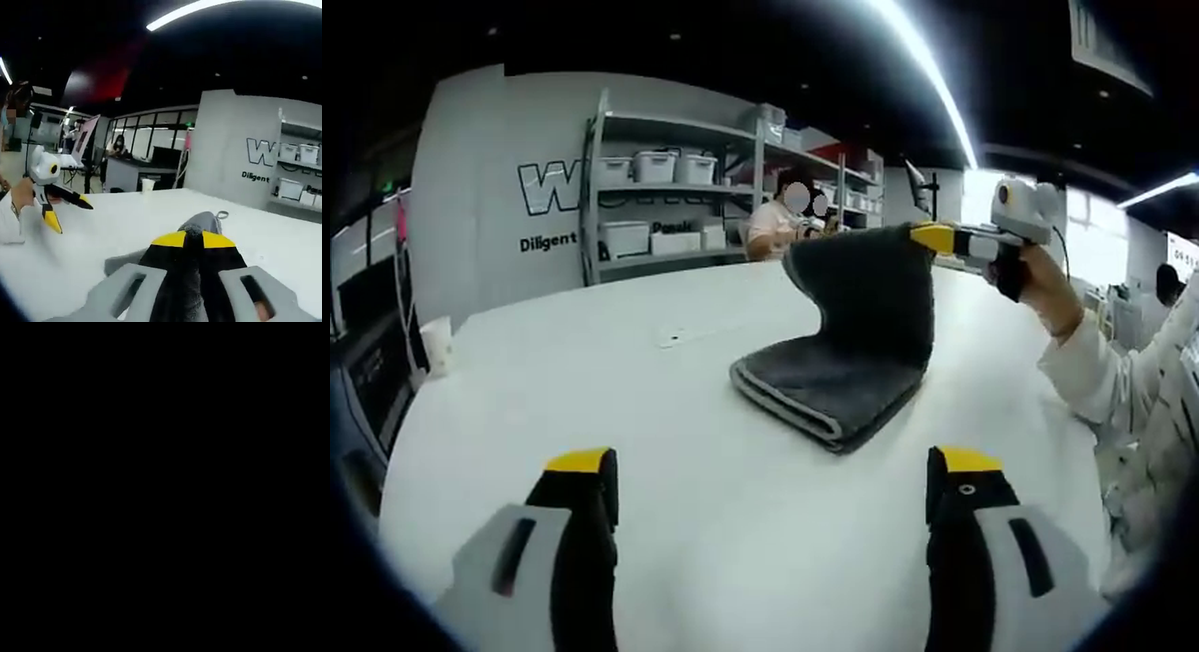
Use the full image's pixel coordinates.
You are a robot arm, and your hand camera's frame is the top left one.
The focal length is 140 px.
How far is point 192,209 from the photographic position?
680 millimetres

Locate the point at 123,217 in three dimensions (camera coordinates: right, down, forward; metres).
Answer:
(-0.144, 0.202, 0.485)

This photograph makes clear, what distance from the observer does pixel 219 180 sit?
251.7 centimetres

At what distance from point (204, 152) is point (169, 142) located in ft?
5.780

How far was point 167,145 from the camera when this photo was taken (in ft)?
14.425

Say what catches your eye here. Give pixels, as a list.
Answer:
- grey fabric (198, 235)

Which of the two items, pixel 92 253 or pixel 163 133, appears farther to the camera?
pixel 163 133

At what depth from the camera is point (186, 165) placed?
9.362 ft

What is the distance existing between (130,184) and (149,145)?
2743 mm

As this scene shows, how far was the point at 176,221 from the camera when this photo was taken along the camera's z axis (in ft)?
1.691

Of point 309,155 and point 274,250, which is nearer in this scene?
point 274,250

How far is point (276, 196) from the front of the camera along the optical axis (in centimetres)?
154.2

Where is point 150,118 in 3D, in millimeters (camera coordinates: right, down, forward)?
(-456, -1603, 5224)

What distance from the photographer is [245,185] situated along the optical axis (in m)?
2.244

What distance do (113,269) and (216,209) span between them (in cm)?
66.6

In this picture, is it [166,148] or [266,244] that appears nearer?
[266,244]

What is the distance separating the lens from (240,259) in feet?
0.192

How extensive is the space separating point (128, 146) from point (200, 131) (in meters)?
3.771
